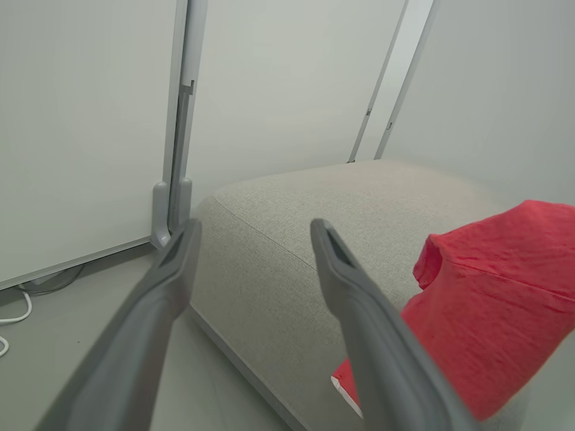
In this image, the depth of pixel 159,26 is roughly 568 mm.
The camera depth at the held garment at pixel 506,299 is 216 mm.
The Euclidean distance from pixel 523,109 to the held garment at pixel 506,299 measures 1283 mm.
From the look of it, pixel 523,109 is 1147 mm from the camera.
The distance separating pixel 159,26 and pixel 525,40 is roughly 1286 mm.
